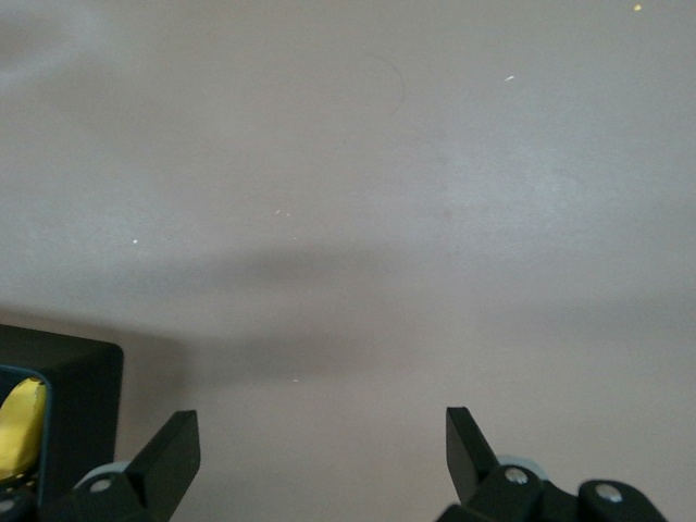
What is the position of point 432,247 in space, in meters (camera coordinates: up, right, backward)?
(0.013, 0.071, -0.369)

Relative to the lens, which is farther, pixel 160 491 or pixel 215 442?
pixel 215 442

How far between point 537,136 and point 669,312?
18.9 centimetres

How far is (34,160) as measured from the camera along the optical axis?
39.2 cm

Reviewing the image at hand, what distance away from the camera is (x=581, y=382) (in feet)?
1.205

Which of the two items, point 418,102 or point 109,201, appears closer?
point 418,102

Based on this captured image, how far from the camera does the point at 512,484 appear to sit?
0.100m

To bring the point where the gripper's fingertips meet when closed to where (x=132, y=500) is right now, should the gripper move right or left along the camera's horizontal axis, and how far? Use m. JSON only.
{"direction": "left", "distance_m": 0.040}

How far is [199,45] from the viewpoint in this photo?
371 millimetres

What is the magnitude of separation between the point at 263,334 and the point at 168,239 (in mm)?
124

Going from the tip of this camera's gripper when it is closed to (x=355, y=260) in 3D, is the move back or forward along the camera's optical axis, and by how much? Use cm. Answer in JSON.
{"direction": "forward", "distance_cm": 21.1}

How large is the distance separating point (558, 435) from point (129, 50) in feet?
1.698

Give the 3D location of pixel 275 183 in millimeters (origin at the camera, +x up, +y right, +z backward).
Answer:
(71, -67, -375)

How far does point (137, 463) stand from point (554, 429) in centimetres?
36.4

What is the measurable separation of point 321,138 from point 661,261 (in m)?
0.310

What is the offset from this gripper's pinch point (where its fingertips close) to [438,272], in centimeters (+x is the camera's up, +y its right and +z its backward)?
(5.1, 8.8, -20.6)

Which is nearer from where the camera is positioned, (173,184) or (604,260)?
(604,260)

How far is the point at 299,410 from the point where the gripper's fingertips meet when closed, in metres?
0.241

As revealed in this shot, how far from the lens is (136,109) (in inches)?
14.97

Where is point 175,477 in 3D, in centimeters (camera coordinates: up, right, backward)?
(-6.7, -5.4, -12.9)

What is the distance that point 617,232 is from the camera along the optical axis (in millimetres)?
355

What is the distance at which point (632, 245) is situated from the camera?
355 millimetres

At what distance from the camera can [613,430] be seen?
368 millimetres

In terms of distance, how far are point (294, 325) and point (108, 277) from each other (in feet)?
0.601

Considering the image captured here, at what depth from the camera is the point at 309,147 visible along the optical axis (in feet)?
1.215
